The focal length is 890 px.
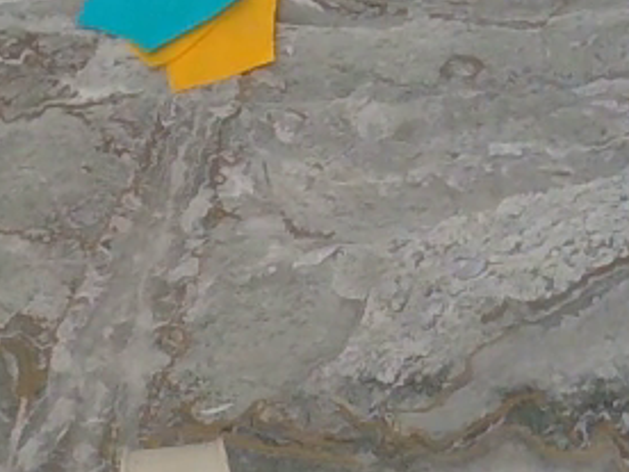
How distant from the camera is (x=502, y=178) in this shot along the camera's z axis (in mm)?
295

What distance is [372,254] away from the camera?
0.941 ft

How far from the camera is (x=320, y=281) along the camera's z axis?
28.4cm

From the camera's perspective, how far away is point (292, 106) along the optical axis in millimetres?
318

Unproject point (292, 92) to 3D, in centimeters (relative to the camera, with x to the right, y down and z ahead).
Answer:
(-0.8, -5.1, 32.1)

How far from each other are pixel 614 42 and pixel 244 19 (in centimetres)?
12.9

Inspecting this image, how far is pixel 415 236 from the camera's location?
289mm

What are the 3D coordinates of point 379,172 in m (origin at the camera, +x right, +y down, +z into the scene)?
(0.021, -0.021, 0.301)

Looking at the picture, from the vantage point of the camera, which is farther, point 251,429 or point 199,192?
point 199,192

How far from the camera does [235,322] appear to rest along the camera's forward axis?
28.0cm

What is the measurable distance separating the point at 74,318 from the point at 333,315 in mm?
85

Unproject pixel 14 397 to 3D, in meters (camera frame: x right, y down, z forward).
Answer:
(-0.096, 0.052, 0.275)

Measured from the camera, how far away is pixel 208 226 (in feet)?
0.978

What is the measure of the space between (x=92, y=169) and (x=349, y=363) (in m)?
0.118

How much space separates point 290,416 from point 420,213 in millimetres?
78

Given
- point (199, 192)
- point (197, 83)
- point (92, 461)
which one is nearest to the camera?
point (92, 461)

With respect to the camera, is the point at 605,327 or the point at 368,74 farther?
the point at 368,74

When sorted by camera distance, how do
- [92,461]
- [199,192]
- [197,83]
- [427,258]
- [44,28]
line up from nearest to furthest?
[92,461], [427,258], [199,192], [197,83], [44,28]

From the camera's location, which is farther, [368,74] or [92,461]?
[368,74]

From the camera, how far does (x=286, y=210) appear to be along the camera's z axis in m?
0.298

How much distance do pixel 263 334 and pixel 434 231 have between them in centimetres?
6.3

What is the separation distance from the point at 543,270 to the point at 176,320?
11.4 centimetres

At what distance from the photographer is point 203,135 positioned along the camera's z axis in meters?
0.316
